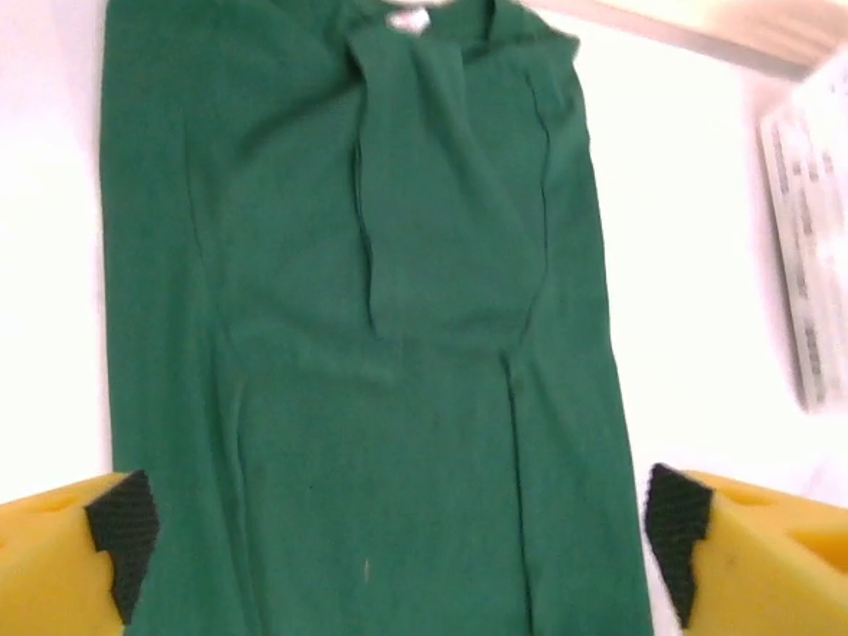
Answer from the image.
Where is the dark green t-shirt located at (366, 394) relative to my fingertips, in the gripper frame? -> left 1.5 centimeters; down 11.5 centimeters; forward 18.6 centimeters
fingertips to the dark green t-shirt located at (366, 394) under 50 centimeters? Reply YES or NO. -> YES
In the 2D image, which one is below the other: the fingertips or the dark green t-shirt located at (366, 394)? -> the fingertips
